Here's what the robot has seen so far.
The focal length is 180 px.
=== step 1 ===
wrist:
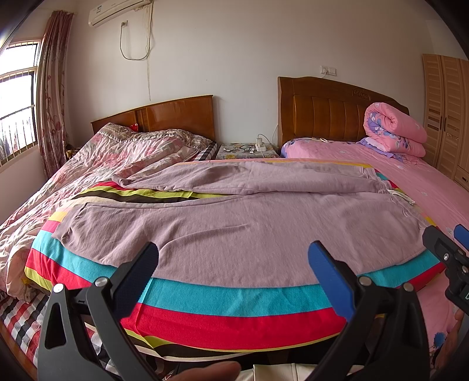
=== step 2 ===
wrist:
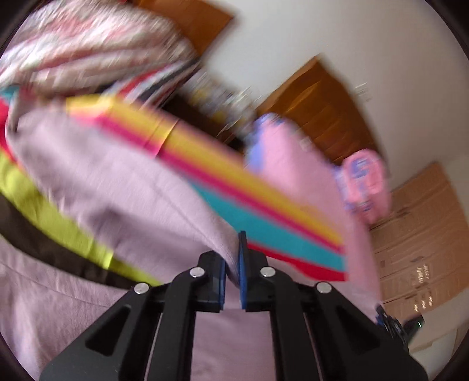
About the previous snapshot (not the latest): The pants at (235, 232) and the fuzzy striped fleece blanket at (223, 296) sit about 0.135m from each other.
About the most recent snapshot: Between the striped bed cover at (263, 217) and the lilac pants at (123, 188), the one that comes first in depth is the lilac pants.
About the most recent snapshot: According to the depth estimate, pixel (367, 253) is 1.248m from the camera.
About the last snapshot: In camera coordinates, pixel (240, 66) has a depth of 1.105m.
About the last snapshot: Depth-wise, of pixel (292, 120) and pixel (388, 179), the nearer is pixel (292, 120).
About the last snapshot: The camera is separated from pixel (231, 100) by 1.058m.
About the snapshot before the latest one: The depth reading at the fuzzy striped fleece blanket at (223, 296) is 0.222m.
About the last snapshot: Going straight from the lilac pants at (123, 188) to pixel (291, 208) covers 0.412m.
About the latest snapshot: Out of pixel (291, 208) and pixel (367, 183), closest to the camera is pixel (291, 208).
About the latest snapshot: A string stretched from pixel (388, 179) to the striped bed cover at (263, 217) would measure 2.687m.
